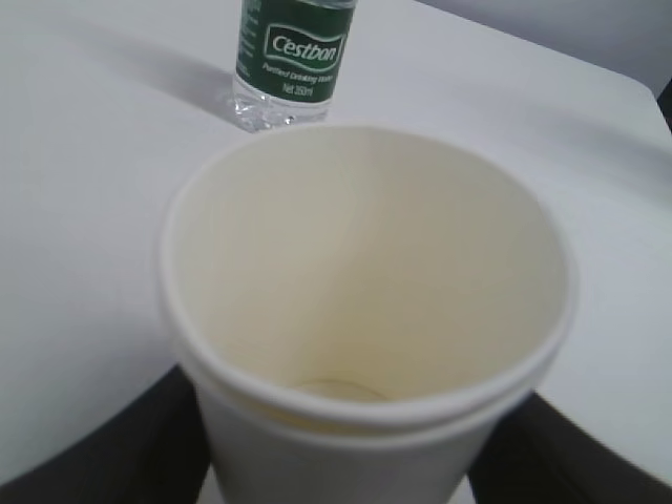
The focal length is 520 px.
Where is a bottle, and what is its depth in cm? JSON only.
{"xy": [292, 39], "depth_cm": 26.4}
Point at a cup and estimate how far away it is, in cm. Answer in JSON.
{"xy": [368, 288], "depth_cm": 12.8}
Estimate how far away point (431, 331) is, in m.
0.12
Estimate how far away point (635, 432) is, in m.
0.20
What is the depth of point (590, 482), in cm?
7.1
